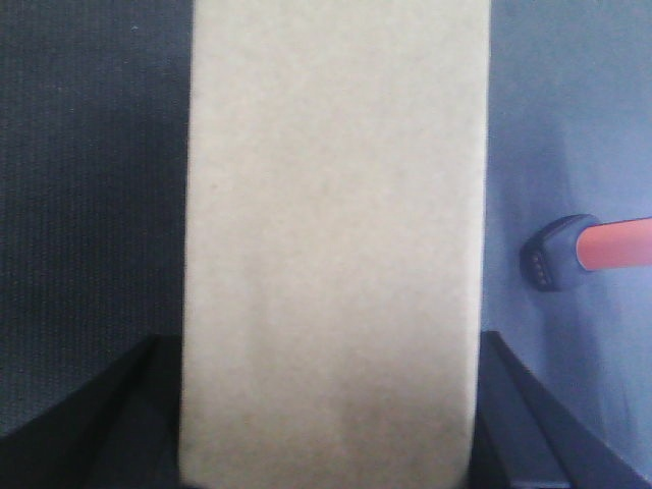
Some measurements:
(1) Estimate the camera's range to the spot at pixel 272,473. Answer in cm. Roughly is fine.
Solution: about 7cm
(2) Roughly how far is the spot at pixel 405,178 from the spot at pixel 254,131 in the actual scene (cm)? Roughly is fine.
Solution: about 2cm
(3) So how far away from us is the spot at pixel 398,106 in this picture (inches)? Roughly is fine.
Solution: about 3in
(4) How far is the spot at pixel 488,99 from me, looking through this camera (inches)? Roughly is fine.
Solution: about 11in
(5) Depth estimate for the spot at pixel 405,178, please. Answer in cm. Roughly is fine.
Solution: about 7cm
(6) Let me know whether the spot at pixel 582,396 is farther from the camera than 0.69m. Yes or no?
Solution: no
